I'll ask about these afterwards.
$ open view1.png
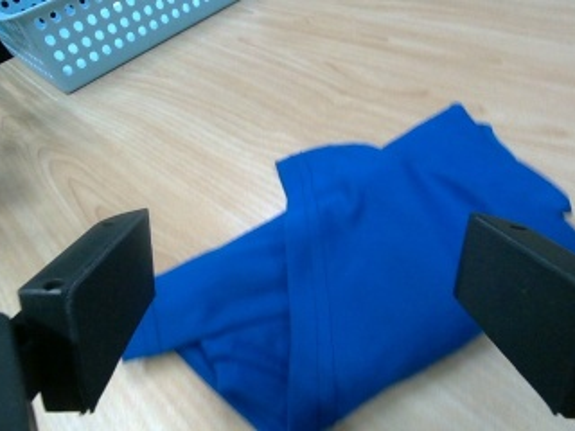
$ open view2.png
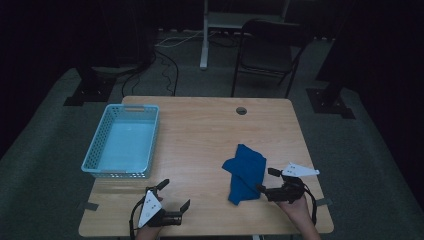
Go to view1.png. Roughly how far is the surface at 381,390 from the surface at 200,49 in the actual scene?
About 37.5 cm
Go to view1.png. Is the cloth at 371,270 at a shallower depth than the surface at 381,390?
No
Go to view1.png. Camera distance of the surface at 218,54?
About 39.4 cm
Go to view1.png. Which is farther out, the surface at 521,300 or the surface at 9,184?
The surface at 9,184
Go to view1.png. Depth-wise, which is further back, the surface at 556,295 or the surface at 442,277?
The surface at 442,277
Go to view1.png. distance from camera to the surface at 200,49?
About 40.9 cm
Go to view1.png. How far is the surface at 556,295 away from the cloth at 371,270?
About 11.4 cm
